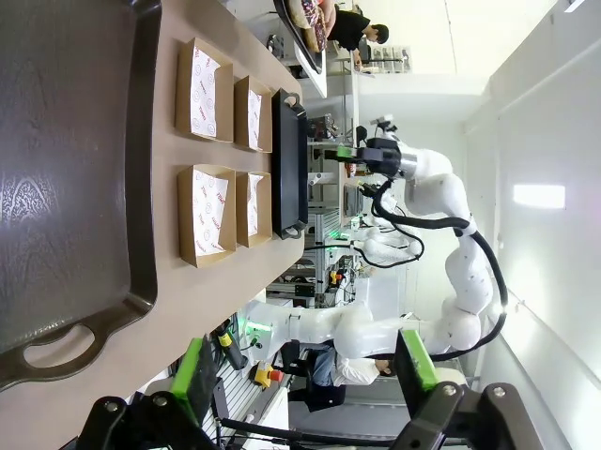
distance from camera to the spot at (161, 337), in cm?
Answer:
41.3 cm
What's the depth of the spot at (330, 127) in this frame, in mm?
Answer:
3202 mm
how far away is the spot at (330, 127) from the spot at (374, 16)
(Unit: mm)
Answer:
2081 mm
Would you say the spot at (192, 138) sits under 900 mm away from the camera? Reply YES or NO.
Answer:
YES
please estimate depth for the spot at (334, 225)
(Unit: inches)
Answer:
113.0 in
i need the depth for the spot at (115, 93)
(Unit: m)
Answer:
0.313 m
